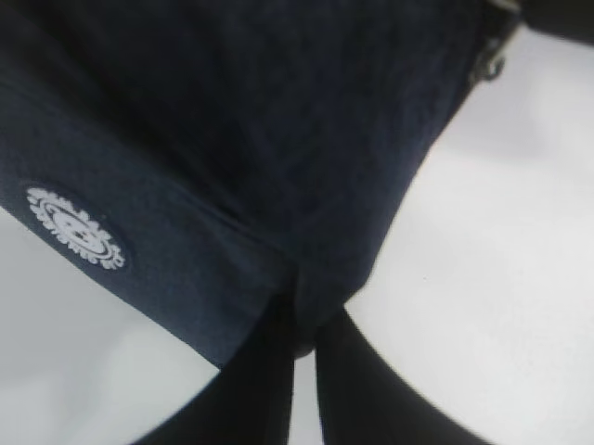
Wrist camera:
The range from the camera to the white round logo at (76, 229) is 14.2 cm.
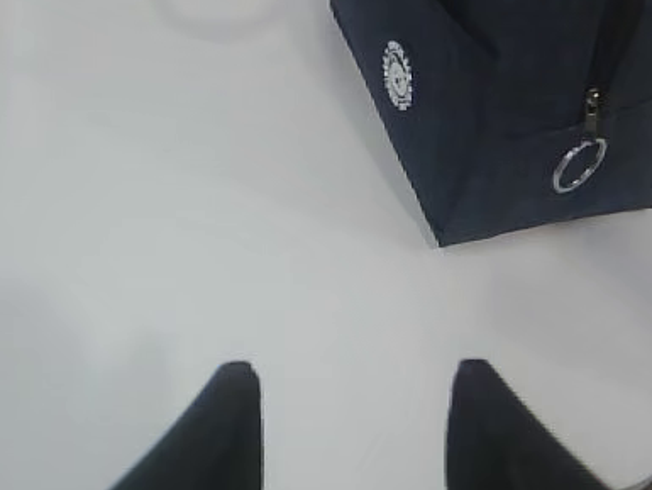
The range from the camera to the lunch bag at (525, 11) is 30.3 cm.
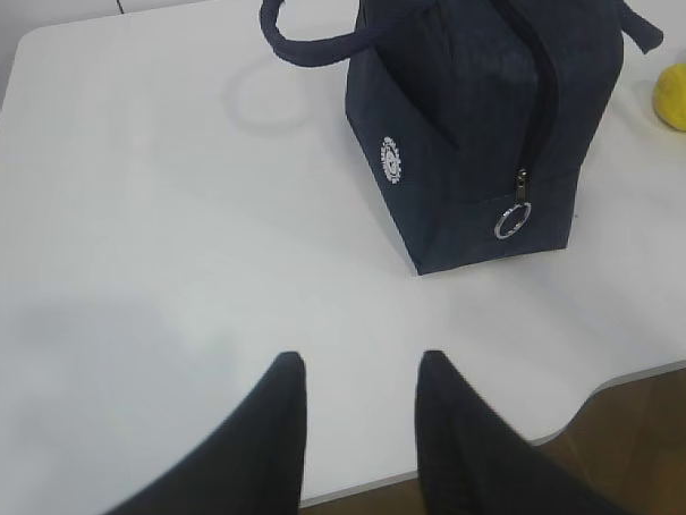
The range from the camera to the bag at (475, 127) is 30.9 cm.
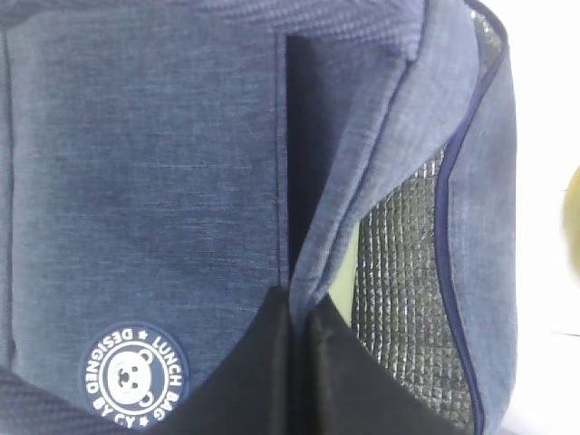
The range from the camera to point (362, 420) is 6.4 cm.
